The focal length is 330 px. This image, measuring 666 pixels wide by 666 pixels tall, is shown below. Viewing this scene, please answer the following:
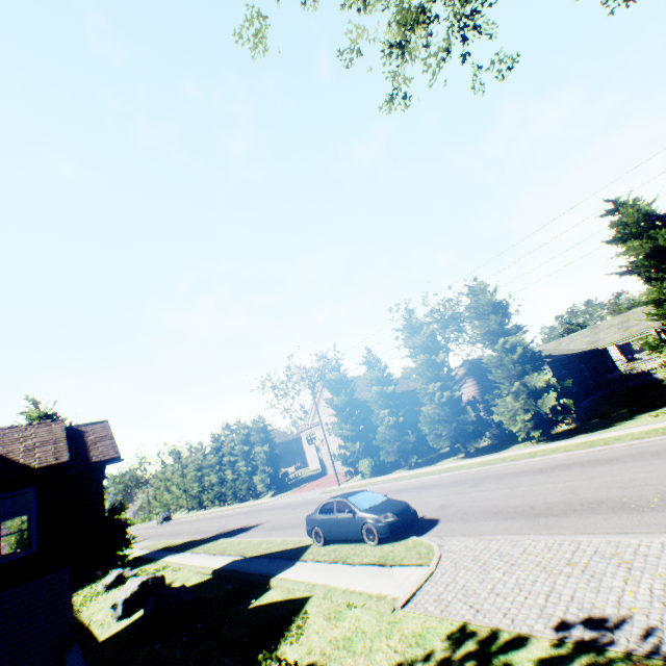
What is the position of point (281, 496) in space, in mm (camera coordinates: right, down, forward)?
(-6023, 19165, 38938)

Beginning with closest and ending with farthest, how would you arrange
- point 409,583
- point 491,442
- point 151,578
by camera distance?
point 409,583 < point 151,578 < point 491,442

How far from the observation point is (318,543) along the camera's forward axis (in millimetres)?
13219

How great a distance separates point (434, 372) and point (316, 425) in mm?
30969

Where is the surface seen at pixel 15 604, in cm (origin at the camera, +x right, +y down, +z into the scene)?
(-981, 836, 1027)

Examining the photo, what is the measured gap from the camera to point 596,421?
21.0m

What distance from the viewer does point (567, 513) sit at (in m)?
8.91

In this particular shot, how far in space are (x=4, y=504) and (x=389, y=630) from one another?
1734 centimetres

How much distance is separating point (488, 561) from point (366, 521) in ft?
15.2

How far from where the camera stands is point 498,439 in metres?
25.7

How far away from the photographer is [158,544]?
31344 mm

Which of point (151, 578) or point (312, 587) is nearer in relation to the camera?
point (312, 587)

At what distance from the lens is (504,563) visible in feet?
24.2

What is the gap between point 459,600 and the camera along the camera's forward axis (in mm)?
6570

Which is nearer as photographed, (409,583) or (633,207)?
(409,583)

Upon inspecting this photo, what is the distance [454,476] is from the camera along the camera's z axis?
18.9m

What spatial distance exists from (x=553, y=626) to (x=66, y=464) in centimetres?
1476

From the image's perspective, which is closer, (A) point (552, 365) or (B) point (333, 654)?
(B) point (333, 654)

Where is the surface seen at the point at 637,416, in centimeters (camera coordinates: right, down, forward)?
(1692, 466, 1852)

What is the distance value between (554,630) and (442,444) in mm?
18956

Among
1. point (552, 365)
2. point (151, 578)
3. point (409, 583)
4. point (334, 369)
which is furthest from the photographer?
point (334, 369)

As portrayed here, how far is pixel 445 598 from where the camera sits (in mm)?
6797

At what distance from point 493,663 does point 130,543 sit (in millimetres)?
31281
